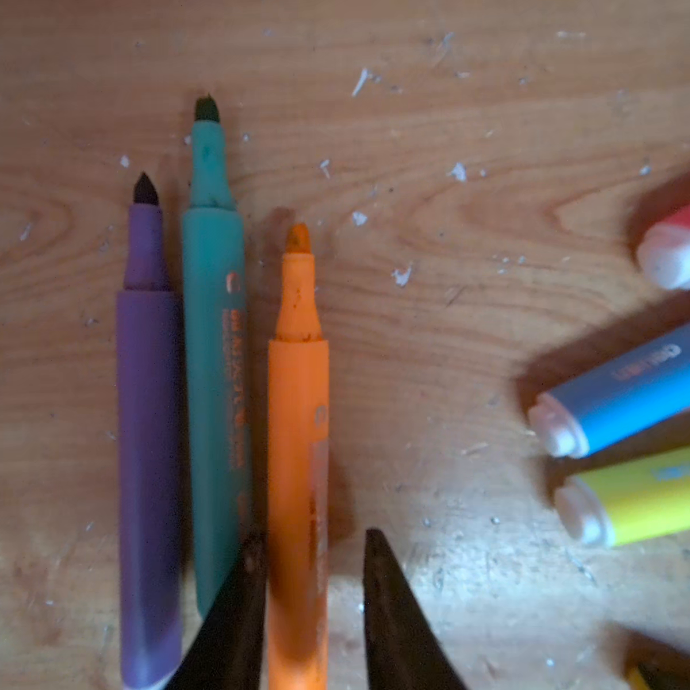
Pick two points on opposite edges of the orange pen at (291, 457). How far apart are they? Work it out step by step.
Real size ≈ 1.5 cm
Edges: (267, 457), (328, 457)
Apparent size = 328 − 267 = 61 px
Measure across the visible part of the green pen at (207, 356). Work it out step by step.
Real size ≈ 1.4 cm
Edges: (185, 357), (245, 355)
Apparent size = √((245 − 185)² + (357 − 355)²) = 60 px
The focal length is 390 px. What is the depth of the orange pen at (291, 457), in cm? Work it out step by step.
Depth = focal length × real size ÷ apparent size = 390 × 1.5 ÷ 61 = 9.6 cm
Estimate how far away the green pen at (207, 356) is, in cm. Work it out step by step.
Depth = focal length × real size ÷ apparent size = 390 × 1.4 ÷ 60 = 9.1 cm
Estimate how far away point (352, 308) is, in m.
0.102
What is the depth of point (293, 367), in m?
0.090
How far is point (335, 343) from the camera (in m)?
0.103
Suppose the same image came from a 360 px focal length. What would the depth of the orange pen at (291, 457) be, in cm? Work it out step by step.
Depth = focal length × real size ÷ apparent size = 360 × 1.5 ÷ 61 = 8.9 cm
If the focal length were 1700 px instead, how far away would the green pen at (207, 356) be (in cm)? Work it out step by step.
Depth = focal length × real size ÷ apparent size = 1700 × 1.4 ÷ 60 = 39.7 cm
